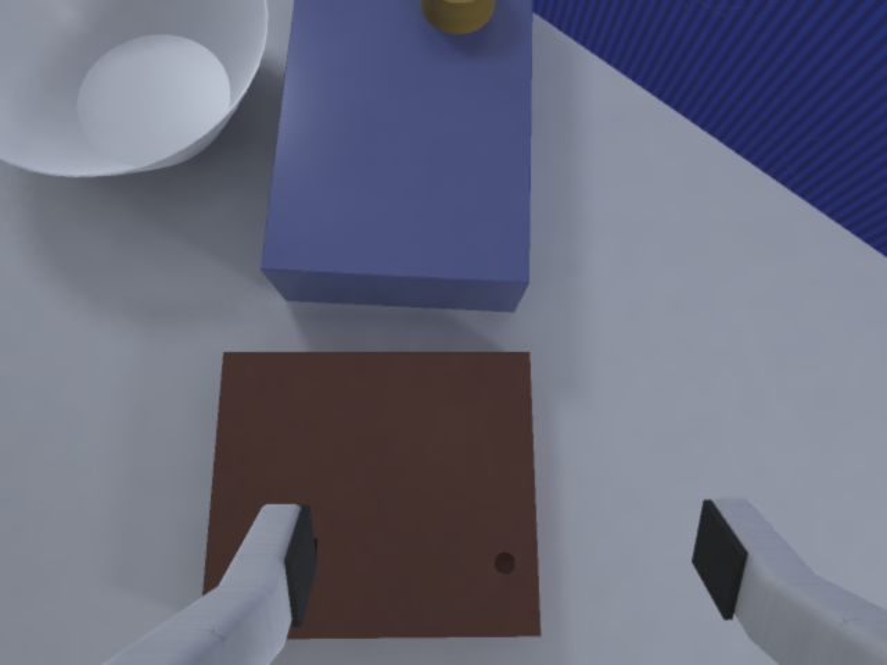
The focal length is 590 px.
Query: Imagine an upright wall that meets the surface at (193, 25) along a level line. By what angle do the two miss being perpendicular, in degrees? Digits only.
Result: 57
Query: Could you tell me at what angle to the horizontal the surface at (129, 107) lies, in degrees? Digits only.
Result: 0
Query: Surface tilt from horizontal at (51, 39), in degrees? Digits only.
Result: 57
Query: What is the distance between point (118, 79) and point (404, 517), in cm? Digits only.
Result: 25
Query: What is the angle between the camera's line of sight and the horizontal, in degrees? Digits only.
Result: 76
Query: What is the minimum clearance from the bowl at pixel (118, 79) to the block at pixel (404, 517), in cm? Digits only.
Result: 8
